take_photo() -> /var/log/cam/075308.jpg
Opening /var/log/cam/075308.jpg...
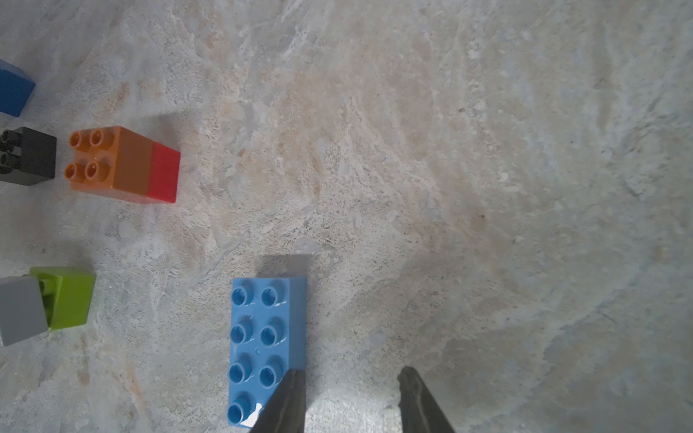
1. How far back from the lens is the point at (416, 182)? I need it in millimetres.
142 millimeters
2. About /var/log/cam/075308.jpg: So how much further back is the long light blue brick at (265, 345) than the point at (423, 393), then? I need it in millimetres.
51 millimeters
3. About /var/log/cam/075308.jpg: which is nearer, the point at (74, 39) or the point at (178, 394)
The point at (178, 394)
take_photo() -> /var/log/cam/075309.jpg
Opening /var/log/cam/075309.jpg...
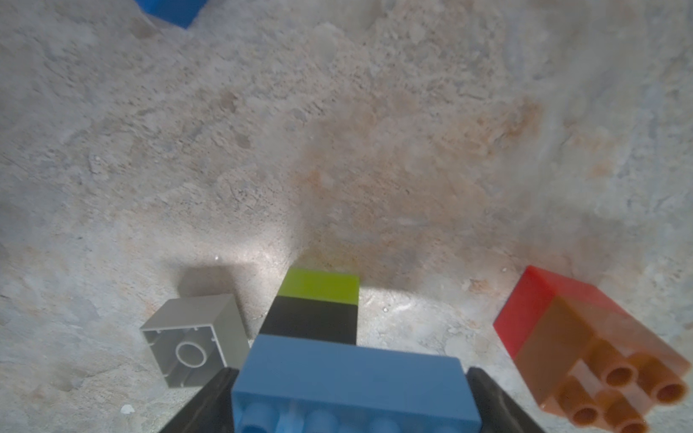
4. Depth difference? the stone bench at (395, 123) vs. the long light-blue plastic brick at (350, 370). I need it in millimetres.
31 millimeters
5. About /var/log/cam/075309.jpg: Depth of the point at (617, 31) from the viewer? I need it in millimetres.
91 millimeters
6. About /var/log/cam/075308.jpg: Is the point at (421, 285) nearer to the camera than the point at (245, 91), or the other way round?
The point at (421, 285)
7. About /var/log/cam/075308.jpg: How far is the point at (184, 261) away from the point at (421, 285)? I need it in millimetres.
142 millimeters
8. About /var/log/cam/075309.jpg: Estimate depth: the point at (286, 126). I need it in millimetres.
109 millimeters
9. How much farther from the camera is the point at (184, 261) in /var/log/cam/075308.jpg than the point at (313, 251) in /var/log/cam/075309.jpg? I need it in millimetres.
51 millimeters
